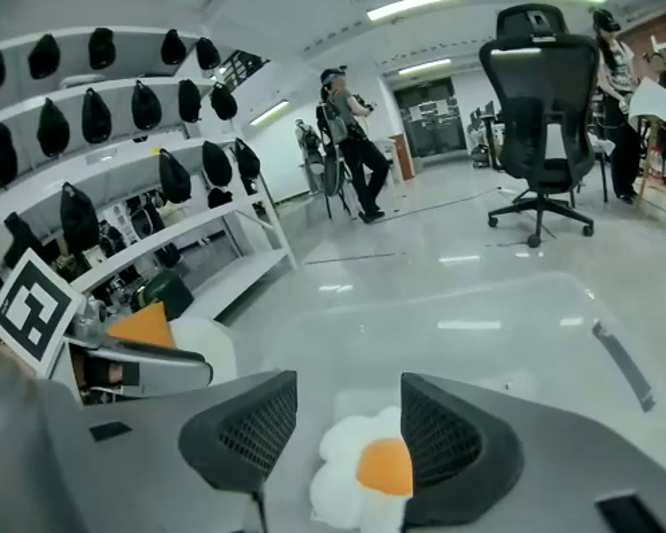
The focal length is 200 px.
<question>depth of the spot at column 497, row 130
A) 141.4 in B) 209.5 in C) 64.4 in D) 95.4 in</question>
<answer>D) 95.4 in</answer>
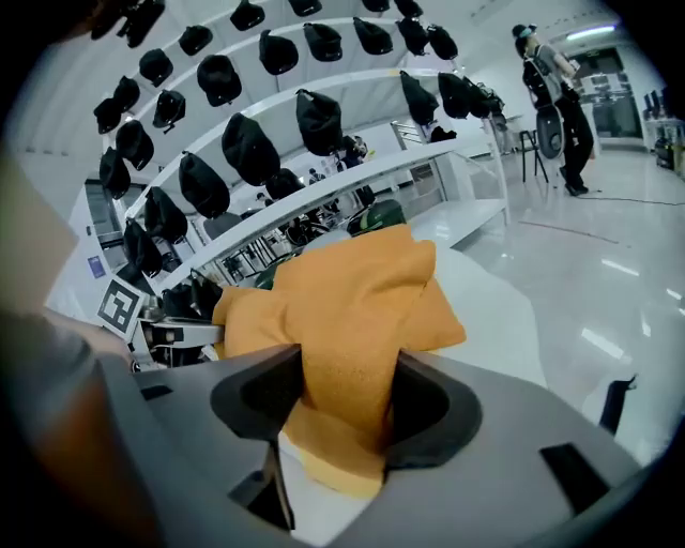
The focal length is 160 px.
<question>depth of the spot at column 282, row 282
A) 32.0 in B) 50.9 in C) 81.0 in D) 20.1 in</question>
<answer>D) 20.1 in</answer>
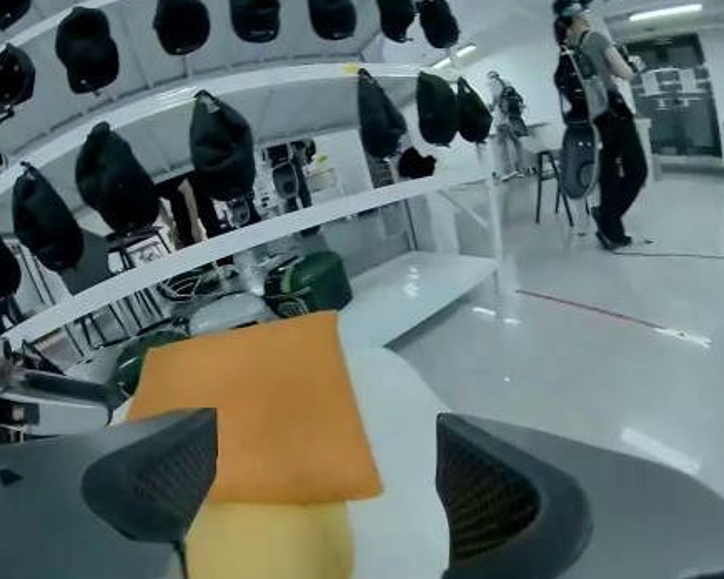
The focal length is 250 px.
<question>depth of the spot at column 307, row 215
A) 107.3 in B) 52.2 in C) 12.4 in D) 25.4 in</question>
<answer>D) 25.4 in</answer>
